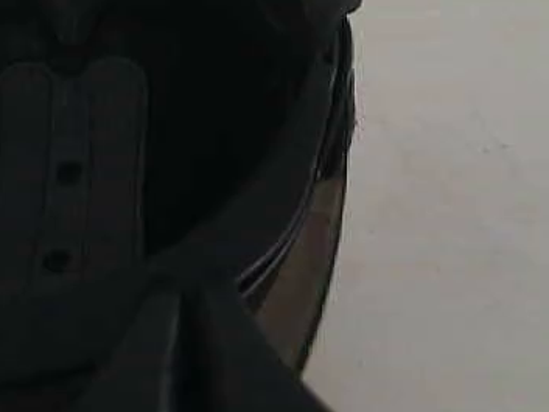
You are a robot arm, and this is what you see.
Query: How far into the scene is the spot at pixel (142, 341), counting from the camera? Roughly is fine.
Result: Depth: 9 cm.
Query: Give me the depth of the spot at pixel (450, 48). Roughly is fine.
Result: Maybe 55 cm.
Query: Which one is more in the foreground, the spot at pixel (190, 307) or the spot at pixel (361, 235)?
Result: It's the spot at pixel (190, 307).
Query: does the spot at pixel (364, 164) sit further than 60 cm away from the lens
Result: no
Query: Does the spot at pixel (69, 31) or the spot at pixel (263, 358) sit farther from the camera?
Result: The spot at pixel (69, 31) is deeper.
Query: How far is the spot at pixel (69, 31) from the spot at pixel (450, 48)? Roughly is fine.
Result: Roughly 30 cm in a straight line.
